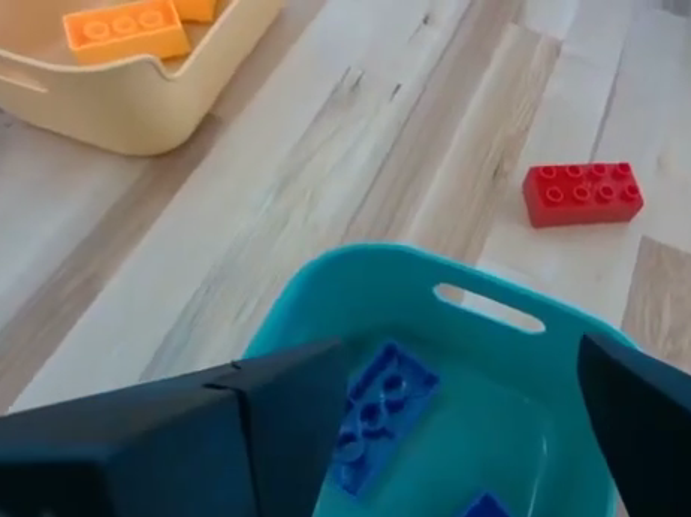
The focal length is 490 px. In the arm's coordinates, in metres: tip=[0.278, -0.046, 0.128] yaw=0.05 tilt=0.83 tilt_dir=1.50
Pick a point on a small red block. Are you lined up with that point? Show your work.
Small red block: at (573, 193)
Spot straight below the gripper: (408, 440)
Error right in the picture ≈ 0.091 m
Error up in the picture ≈ 0.133 m
Picture right, in the arm's axes = (cos(yaw), sin(yaw)) = (cos(0.05), sin(0.05)) = (0.999, 0.050)
Picture up, in the arm's axes = (-sin(yaw), cos(yaw)) = (-0.050, 0.999)
Move = error right * picture right + error up * picture up = 0.091 * (0.999, 0.050) + 0.133 * (-0.050, 0.999) = (0.084, 0.137) m
Target = tip + move = (0.278, -0.046) + (0.084, 0.137) = (0.362, 0.091) m
Distance to move = sqrt(0.084^2 + 0.137^2) = 0.161 m
Lined up (within 0.02 m)? 0.161 >= 0.02, so no
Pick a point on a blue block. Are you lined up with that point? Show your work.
Blue block: at (394, 387)
Spot straight below the gripper: (408, 440)
Error right in the picture ≈ -0.008 m
Error up in the picture ≈ 0.022 m
Picture right, in the arm's axes = (cos(yaw), sin(yaw)) = (cos(0.05), sin(0.05)) = (0.999, 0.050)
Picture up, in the arm's axes = (-sin(yaw), cos(yaw)) = (-0.050, 0.999)
Move = error right * picture right + error up * picture up = -0.008 * (0.999, 0.050) + 0.022 * (-0.050, 0.999) = (-0.009, 0.022) m
Target = tip + move = (0.278, -0.046) + (-0.009, 0.022) = (0.269, -0.024) m
Distance to move = sqrt((-0.009)^2 + 0.022^2) = 0.024 m
Lined up (within 0.02 m)? 0.024 >= 0.02, so no
